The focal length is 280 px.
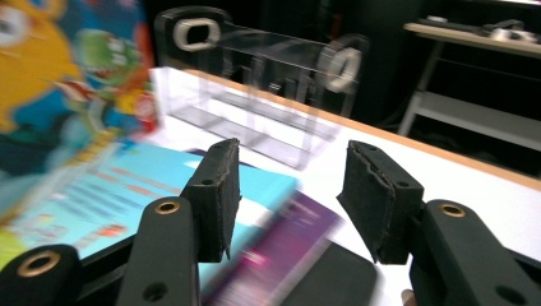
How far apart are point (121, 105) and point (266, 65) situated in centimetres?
17.8

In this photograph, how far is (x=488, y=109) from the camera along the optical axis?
1544mm

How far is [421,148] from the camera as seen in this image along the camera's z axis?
44.8 cm

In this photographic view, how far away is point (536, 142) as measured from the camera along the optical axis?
4.789ft

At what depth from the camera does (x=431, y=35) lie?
126.9 cm

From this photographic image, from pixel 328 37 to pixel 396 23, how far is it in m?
0.545

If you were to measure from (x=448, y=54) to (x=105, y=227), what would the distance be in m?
1.915

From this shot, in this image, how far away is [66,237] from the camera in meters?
0.172

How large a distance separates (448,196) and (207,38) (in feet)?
1.346

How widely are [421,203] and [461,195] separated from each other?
324 mm

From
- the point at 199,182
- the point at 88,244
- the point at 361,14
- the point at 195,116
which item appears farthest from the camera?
the point at 361,14

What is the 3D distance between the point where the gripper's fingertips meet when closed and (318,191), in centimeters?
20.7

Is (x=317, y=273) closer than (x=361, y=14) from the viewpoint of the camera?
Yes

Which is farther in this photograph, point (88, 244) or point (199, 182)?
point (88, 244)

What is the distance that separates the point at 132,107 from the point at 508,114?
6.246ft

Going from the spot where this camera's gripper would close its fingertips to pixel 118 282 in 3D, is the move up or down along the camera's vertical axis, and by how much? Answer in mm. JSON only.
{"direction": "down", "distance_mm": 22}

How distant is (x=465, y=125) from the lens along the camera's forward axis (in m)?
1.614

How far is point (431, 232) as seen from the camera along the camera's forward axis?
0.212 ft

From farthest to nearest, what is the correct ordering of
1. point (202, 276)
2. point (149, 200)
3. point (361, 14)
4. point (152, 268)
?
point (361, 14) → point (149, 200) → point (202, 276) → point (152, 268)

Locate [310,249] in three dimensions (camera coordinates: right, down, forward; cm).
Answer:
(2.8, 6.5, 18.7)

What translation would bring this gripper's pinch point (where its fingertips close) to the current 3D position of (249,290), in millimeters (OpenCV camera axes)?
(-21, 72, 46)

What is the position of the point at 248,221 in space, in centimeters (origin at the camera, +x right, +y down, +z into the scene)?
(-1.3, 4.2, 17.2)

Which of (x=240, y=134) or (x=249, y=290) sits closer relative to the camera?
(x=249, y=290)

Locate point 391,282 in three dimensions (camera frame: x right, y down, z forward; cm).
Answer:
(9.8, 10.5, 22.3)

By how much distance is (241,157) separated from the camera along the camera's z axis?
35.1cm

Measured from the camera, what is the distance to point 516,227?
0.967 ft

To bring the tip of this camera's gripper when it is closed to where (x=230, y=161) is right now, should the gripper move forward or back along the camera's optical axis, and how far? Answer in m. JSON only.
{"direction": "back", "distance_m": 0.024}
